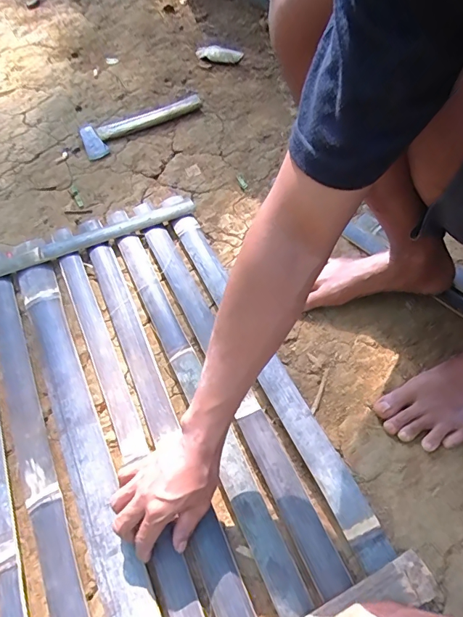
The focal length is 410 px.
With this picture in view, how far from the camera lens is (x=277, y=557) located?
0.45 metres

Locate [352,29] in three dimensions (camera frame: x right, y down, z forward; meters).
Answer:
(0.074, -0.170, 0.251)

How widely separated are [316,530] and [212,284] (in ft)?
1.21

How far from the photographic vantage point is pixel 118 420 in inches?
21.23

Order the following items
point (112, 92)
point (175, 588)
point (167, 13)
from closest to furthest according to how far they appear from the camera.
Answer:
point (175, 588) < point (112, 92) < point (167, 13)

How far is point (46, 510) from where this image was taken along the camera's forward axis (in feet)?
1.62

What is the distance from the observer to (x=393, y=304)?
626 mm

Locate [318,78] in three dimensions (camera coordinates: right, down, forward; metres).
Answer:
(0.061, -0.162, 0.290)

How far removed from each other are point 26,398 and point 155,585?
0.30 metres

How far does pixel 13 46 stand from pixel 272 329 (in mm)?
1149

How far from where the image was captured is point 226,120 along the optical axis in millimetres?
886

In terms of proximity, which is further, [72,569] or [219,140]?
[219,140]

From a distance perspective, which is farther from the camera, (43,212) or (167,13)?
(167,13)

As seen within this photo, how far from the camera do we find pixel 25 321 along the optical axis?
664mm

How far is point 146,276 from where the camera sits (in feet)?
2.20

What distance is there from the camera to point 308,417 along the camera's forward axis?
0.53 metres

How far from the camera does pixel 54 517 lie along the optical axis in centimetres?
49.1

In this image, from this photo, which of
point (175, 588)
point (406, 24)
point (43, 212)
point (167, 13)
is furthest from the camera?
point (167, 13)

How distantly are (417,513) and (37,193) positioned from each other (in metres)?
0.82

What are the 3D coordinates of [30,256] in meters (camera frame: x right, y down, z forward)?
(-0.338, -0.087, 0.691)

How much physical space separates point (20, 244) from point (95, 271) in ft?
0.51

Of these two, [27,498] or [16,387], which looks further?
[16,387]

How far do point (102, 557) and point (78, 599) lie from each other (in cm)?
4.5
